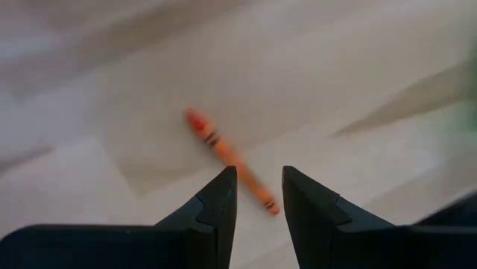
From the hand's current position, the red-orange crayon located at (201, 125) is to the left.
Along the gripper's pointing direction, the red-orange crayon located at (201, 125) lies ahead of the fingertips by 3 centimeters.
